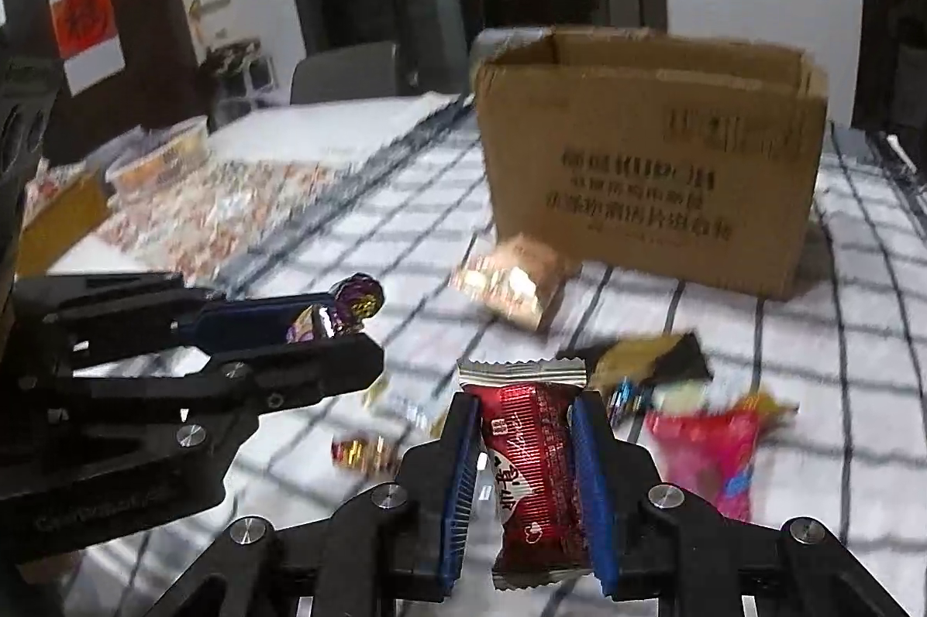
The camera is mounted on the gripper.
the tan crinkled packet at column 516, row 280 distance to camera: 307 mm.
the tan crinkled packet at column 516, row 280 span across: 62 mm.
